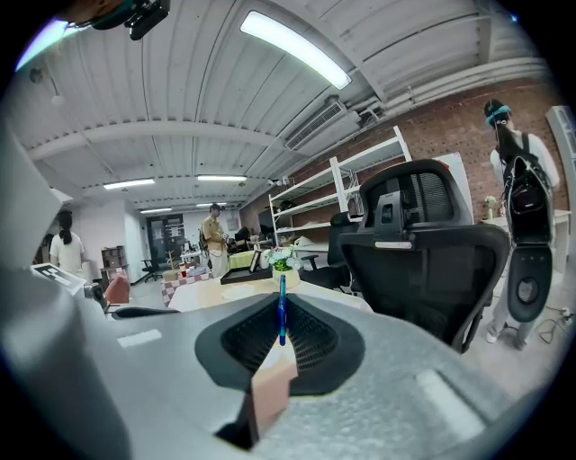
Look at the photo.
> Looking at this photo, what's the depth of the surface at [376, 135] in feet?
5.8
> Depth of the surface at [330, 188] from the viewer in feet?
8.7
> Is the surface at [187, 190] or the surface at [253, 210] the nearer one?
surface at [187, 190]
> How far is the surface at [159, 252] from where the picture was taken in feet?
13.5
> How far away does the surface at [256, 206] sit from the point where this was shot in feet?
18.0
